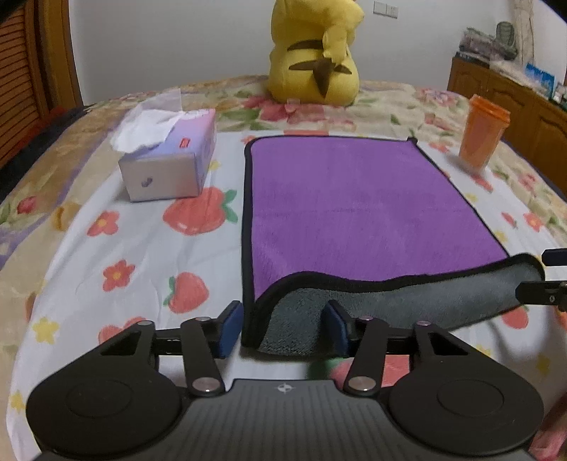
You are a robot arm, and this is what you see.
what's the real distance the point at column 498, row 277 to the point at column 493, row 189 10.2 inches
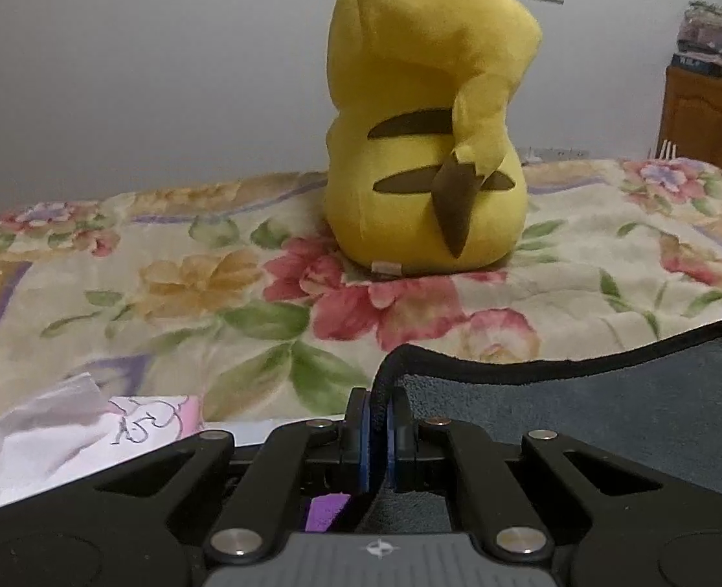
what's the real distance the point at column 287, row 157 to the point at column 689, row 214 45.0 inches
